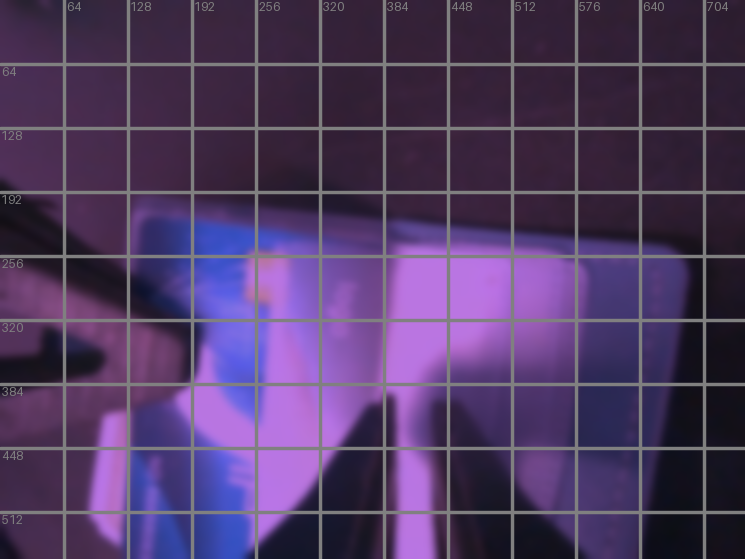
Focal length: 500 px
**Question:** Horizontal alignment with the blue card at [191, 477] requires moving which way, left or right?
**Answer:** Hmm, left.

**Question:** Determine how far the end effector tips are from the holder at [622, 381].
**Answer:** My estimate: 3.9 cm.

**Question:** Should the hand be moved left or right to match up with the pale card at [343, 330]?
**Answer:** My answer: left.

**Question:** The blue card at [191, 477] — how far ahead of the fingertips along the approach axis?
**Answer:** 0.5 cm along the approach axis.

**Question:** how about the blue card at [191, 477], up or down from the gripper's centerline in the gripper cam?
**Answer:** Move down in the image.

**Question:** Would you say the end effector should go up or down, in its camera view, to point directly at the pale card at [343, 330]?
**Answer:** Move the hand up.

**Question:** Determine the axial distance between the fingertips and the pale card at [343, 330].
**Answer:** Roughly 1.4 cm ahead of the tips.

